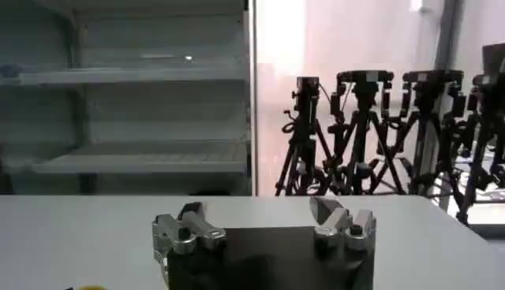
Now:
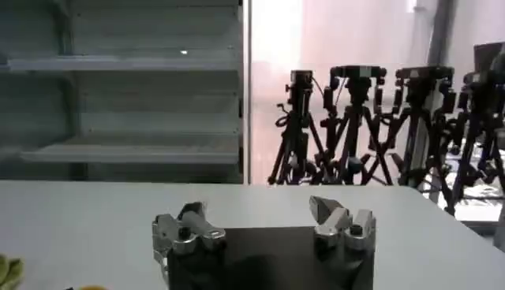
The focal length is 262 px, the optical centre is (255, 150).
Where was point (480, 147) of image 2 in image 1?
[492, 151]
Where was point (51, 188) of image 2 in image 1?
[63, 203]
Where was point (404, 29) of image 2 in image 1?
[410, 32]
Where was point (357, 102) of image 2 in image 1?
[364, 106]
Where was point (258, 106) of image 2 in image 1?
[264, 113]
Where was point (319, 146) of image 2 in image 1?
[327, 152]
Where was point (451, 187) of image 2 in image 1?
[463, 192]
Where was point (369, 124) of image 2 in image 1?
[377, 129]
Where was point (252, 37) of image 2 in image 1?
[257, 44]
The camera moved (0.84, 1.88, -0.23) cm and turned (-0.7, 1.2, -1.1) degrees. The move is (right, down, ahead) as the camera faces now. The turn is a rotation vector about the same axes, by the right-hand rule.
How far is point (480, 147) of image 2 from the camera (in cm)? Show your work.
Match in image 1: (492, 151)
Lens distortion: small
With the camera's turn undone = (492, 151) rotated by (0.7, -1.2, 1.1) degrees = (482, 152)
Disparity in y = 152 - 147 = 5 px, too small to triangulate
Estimated depth ≈ 110.9 cm
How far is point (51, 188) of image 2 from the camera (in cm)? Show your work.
Match in image 1: (63, 203)
Lens distortion: small
With the camera's turn undone = (63, 203) rotated by (0.7, -1.2, 1.1) degrees = (54, 197)
Disparity in y = 197 - 188 = 9 px, too small to triangulate
Estimated depth ≈ 57.6 cm
